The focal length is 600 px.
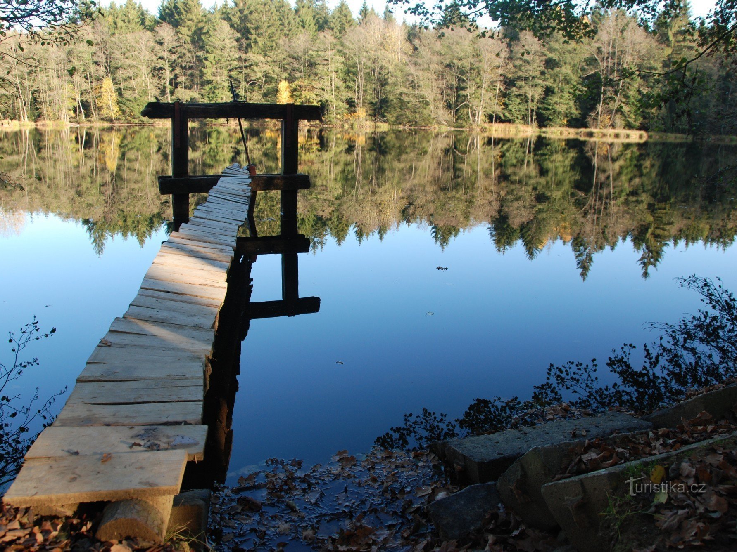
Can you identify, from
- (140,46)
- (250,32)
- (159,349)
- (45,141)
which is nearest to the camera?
(159,349)

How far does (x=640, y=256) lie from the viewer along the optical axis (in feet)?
40.6

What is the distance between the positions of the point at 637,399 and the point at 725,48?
4.24 meters

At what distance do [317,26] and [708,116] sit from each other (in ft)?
248

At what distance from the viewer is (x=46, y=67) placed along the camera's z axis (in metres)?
40.4

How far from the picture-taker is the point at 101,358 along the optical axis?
155 inches

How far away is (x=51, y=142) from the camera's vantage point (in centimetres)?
3239

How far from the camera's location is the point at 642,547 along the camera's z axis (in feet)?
8.01

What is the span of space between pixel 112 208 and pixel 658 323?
43.6 feet

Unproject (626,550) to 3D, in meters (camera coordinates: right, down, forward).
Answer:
(1.07, 1.14, 2.48)

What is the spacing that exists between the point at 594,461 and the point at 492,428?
2299 mm

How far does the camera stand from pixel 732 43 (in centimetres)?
684

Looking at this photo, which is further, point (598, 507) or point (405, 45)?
point (405, 45)

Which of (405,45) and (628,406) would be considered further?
(405,45)

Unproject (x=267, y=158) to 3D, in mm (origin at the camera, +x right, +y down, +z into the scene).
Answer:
(-4638, -5420, 27669)

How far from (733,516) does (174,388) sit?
2896mm

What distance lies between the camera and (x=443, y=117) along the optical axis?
5457cm

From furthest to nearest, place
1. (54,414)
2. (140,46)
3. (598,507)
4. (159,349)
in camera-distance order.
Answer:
(140,46) > (54,414) > (159,349) > (598,507)

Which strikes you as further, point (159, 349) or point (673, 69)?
point (673, 69)

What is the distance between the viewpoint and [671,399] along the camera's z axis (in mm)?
6023

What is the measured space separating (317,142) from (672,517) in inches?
1481

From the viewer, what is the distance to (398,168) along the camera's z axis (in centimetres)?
2575

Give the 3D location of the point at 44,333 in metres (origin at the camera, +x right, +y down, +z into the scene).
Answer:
(-3.91, 0.69, 7.25)
